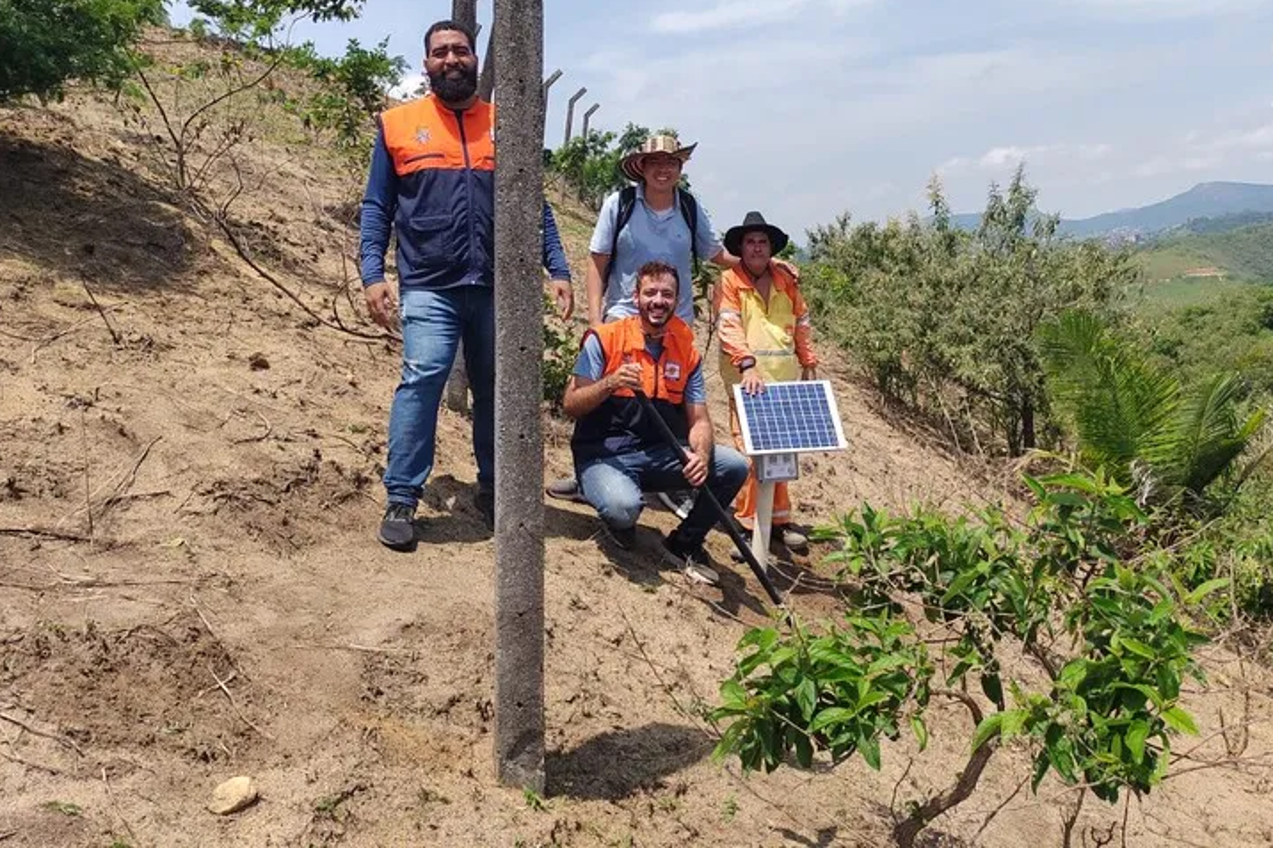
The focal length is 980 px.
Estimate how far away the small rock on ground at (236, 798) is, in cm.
250.8
